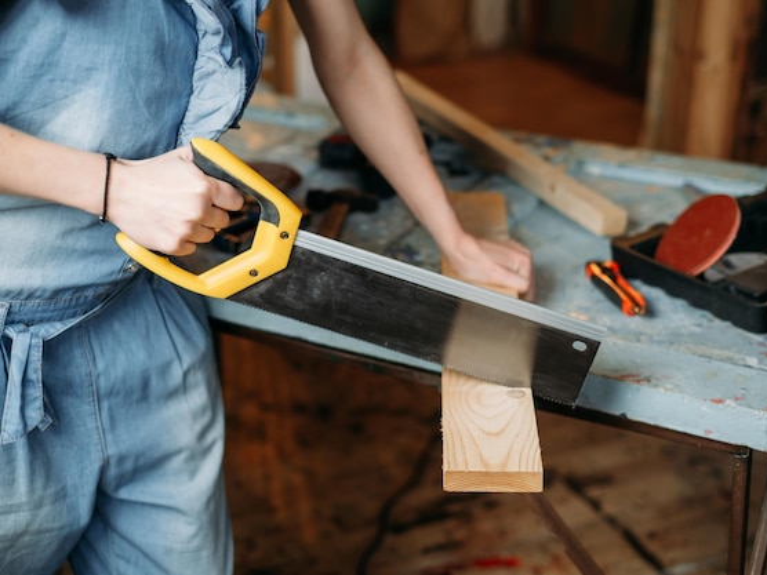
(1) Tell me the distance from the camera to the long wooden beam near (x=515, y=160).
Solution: 6 feet
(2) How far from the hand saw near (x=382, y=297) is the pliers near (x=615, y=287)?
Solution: 1 foot
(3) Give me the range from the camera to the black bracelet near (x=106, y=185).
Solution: 4 feet
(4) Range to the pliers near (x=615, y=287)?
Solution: 5 feet
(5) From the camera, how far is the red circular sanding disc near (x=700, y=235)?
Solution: 6 feet
